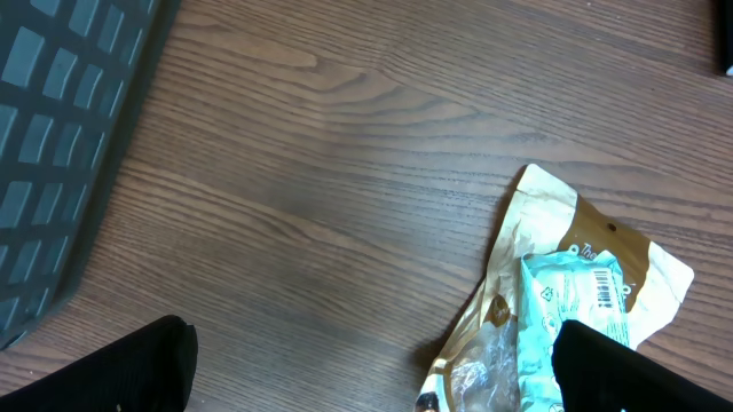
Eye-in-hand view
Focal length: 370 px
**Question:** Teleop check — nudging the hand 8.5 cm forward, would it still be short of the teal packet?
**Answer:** Yes

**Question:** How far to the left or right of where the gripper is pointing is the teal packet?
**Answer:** 13.1 cm right

